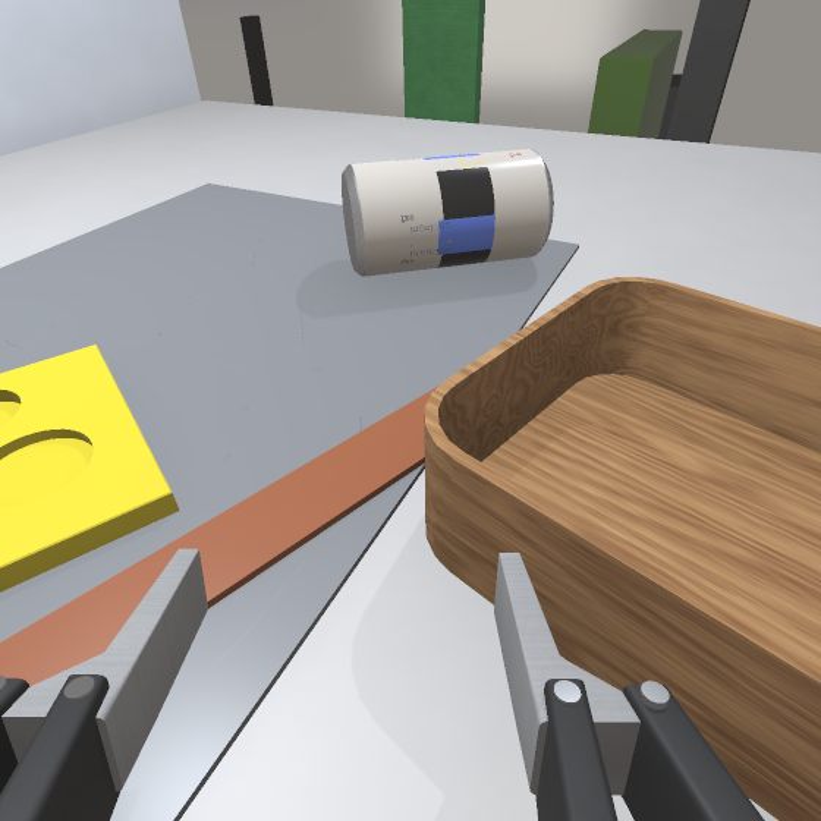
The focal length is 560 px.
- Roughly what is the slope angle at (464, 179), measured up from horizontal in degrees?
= 38
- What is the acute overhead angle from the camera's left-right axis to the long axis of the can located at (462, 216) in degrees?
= 13
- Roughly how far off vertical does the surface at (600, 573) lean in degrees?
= 0
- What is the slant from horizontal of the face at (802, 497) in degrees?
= 0
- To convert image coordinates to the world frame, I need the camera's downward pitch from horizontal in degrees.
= 39
